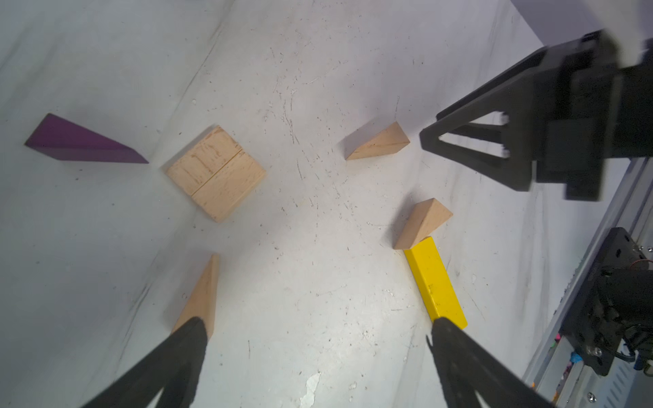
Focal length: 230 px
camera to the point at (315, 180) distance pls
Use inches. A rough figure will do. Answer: around 9 inches
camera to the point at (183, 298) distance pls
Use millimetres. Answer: around 182 millimetres
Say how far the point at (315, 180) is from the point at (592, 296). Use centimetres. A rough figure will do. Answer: around 39 centimetres
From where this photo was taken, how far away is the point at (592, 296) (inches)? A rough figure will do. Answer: around 12 inches
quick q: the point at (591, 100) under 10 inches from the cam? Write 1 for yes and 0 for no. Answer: 1
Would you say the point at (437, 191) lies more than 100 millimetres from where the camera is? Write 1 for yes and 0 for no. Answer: 1
